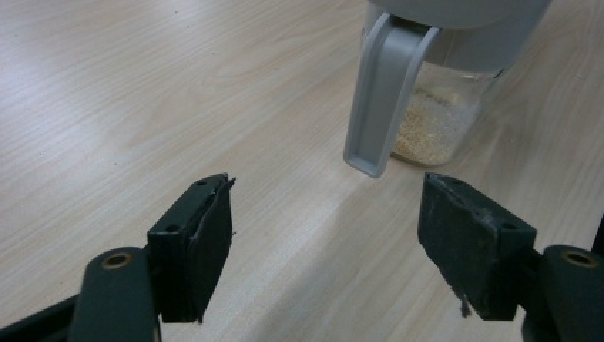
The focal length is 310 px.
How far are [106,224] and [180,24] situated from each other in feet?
0.731

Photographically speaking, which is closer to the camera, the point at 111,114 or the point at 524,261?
the point at 524,261

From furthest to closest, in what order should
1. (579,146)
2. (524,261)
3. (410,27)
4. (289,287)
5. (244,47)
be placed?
1. (244,47)
2. (579,146)
3. (289,287)
4. (410,27)
5. (524,261)

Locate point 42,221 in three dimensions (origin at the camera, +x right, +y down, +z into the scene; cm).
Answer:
(-14.3, 2.8, 16.8)

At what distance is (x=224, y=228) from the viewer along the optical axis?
91 millimetres

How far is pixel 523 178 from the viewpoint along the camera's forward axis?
182mm

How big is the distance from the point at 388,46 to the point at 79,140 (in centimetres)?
20.5

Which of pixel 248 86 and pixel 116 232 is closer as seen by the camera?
pixel 116 232

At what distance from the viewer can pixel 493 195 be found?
17.5 centimetres

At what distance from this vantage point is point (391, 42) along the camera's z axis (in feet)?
0.390

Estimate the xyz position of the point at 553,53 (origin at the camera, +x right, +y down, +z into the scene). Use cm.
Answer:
(21.7, -10.2, 26.5)

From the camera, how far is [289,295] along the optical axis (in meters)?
0.143

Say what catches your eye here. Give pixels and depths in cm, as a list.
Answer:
- jar (436, 121): 16.3 cm

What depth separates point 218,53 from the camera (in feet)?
0.893

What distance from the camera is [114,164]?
193 mm

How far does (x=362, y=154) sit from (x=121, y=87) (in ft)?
0.663

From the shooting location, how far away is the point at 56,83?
0.808 ft

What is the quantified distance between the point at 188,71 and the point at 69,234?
151mm
